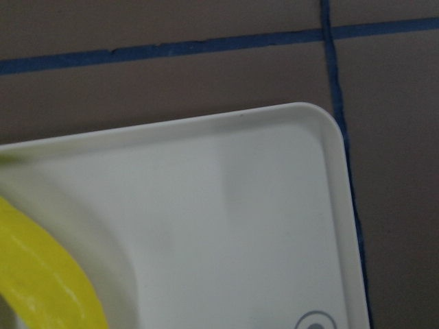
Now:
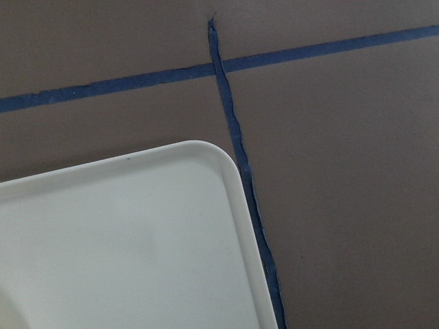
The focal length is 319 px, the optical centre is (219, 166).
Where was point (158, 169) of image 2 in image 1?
[263, 129]
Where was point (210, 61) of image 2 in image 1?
[319, 26]
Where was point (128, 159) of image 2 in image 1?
[239, 116]
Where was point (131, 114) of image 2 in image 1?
[241, 73]
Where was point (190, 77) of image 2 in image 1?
[299, 41]
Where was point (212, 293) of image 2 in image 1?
[304, 253]
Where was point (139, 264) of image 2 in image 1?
[239, 218]
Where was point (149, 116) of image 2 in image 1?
[258, 77]
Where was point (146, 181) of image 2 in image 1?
[251, 139]
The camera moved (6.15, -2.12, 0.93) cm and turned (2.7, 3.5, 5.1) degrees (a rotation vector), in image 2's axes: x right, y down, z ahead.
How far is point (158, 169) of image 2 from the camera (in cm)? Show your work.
Same point in image 1: (263, 129)
Lens distortion: small
Corrected for the turn = (263, 129) rotated by (-2.7, -3.5, -5.1) degrees = (240, 141)
Shift in x = 240 - 158 = 82 px
Pixels from centre = 240 - 219 = 21 px
Depth = (focal length * move right - pixels from centre * move ahead) / shift = (319 * 6.15 - 21 * 0.93) / 82 = (1961.85 - 19.53) / 82 = 1942.32 / 82 = 23.7 cm
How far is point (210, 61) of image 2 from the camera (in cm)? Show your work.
Same point in image 1: (319, 26)
Lens distortion: small
Corrected for the turn = (319, 26) rotated by (-2.7, -3.5, -5.1) degrees = (285, 38)
Shift in x = 285 - 210 = 75 px
Pixels from centre = 285 - 219 = 66 px
Depth = (focal length * move right - pixels from centre * move ahead) / shift = (319 * 6.15 - 66 * 0.93) / 75 = (1961.85 - 61.38) / 75 = 1900.47 / 75 = 25.3 cm
